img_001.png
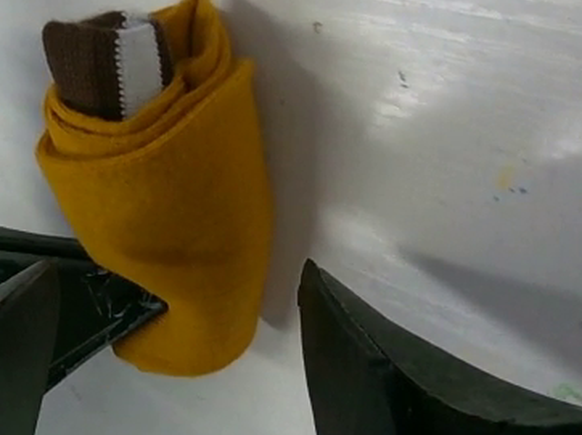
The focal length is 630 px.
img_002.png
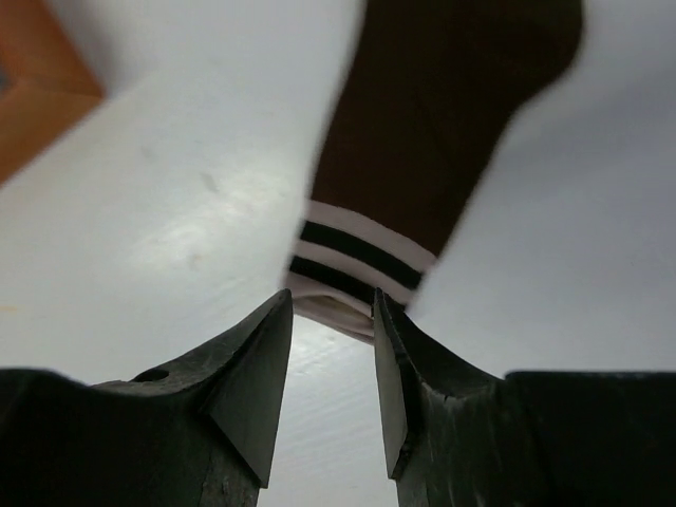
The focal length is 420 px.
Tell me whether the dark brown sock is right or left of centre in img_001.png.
left

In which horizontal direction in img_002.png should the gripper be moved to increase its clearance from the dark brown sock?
left

